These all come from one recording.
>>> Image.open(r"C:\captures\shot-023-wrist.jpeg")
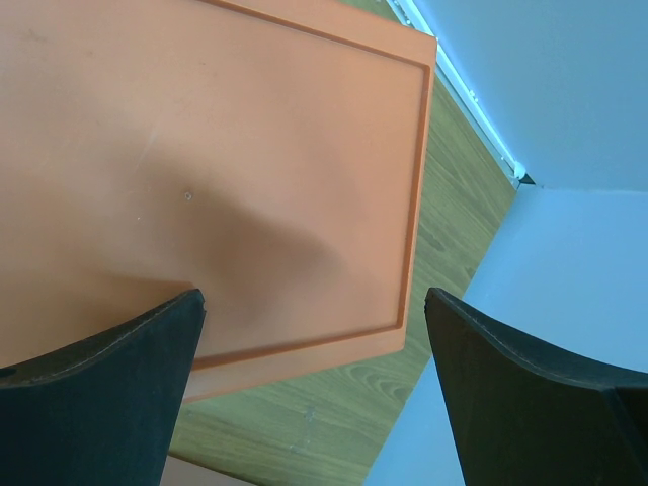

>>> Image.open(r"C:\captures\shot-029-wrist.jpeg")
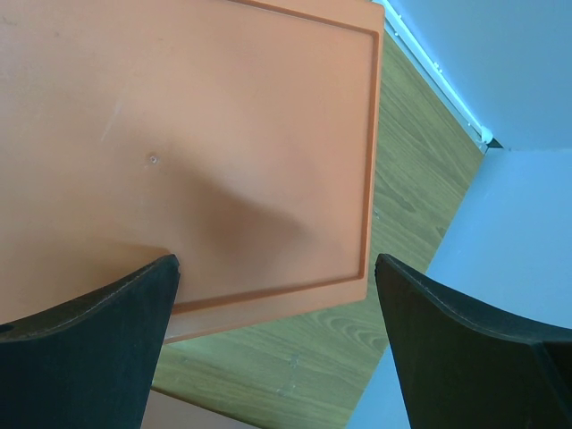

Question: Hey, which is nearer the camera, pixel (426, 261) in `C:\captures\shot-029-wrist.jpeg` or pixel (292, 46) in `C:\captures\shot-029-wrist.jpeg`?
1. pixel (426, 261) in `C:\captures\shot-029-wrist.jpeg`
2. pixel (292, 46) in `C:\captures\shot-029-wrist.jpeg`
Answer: 2.

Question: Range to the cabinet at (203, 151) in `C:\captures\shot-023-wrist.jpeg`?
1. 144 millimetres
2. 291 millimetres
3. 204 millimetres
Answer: 1.

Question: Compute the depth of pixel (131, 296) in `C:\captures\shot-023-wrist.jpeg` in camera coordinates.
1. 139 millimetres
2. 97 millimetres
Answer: 1.

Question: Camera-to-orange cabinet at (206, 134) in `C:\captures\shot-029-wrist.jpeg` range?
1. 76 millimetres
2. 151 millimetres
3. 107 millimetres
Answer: 2.

